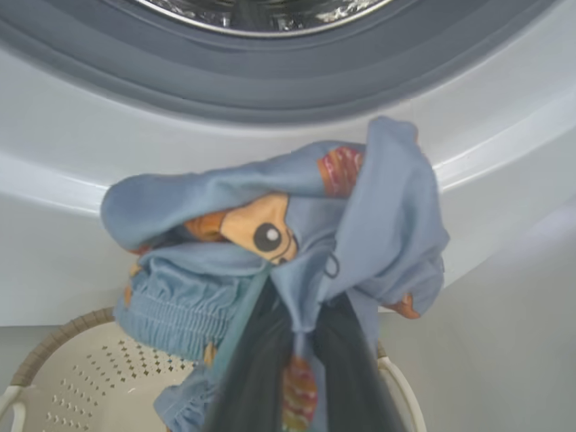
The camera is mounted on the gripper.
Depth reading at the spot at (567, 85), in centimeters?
Looks like 19.4 cm.
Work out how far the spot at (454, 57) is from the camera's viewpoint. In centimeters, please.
It's roughly 17.7 cm from the lens.
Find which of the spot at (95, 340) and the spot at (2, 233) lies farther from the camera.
Probably the spot at (95, 340).
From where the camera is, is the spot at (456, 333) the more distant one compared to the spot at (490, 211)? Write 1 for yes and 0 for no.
1
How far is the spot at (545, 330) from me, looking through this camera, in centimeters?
It's 56.0 cm away.
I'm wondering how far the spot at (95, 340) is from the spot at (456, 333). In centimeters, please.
Looks like 49.0 cm.
